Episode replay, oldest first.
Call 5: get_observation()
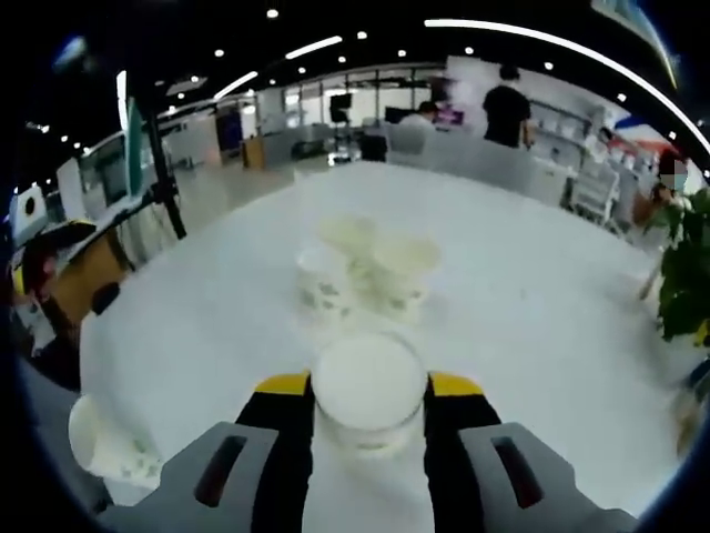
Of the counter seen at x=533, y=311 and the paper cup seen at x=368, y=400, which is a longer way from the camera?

The counter.

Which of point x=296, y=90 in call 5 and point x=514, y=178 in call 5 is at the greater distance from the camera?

Point x=296, y=90 in call 5.

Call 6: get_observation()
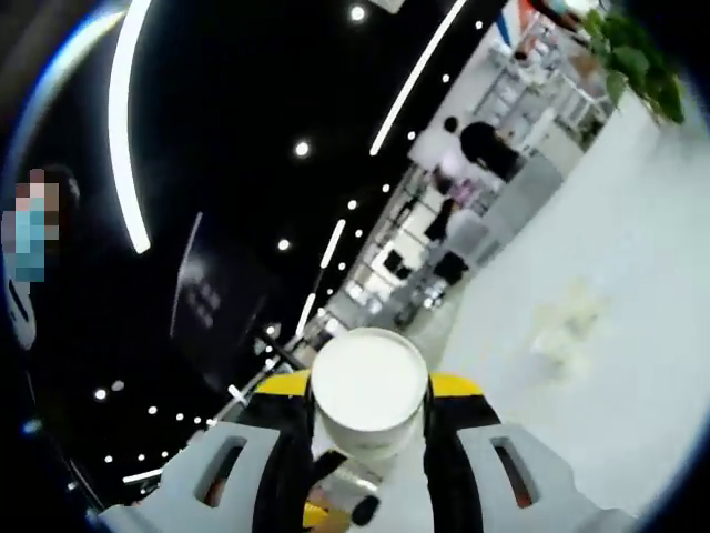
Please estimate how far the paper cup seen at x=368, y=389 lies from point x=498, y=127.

5.108 metres.

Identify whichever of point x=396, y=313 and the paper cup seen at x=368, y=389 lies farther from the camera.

Point x=396, y=313.

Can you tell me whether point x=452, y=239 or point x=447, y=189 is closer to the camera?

Point x=452, y=239.

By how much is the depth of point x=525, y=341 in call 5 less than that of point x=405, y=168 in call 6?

5.188 metres.

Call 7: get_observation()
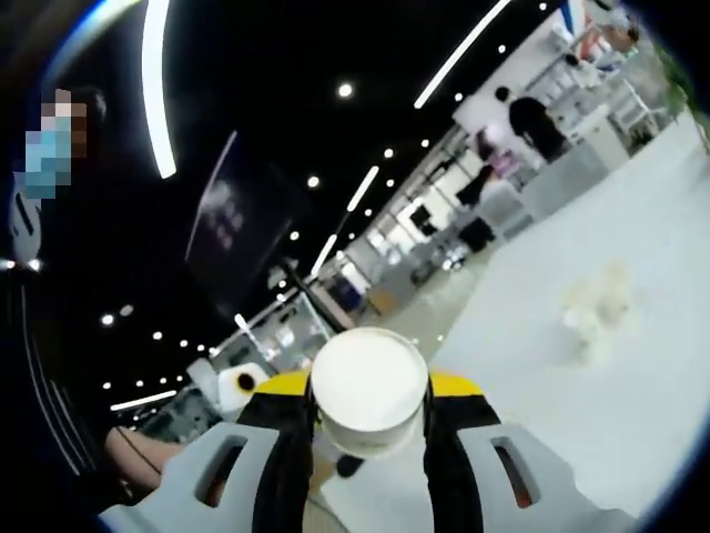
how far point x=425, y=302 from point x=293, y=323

3.582 metres.

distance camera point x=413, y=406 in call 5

0.082 metres.

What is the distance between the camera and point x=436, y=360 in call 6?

3.107 metres.

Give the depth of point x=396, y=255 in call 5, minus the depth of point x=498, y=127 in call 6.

-3.212 metres.

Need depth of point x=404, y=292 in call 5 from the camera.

0.251 metres.

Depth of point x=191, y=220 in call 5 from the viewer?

2.810 metres.

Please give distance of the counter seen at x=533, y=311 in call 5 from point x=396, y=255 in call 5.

0.220 metres.

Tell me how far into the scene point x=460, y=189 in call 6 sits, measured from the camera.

2.761 metres.

